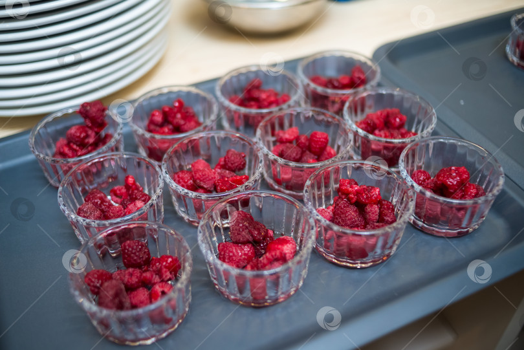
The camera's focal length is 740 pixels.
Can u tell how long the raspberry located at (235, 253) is ~2.3 cm
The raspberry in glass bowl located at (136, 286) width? ~7.4 cm
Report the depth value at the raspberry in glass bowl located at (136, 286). ~44.7 cm
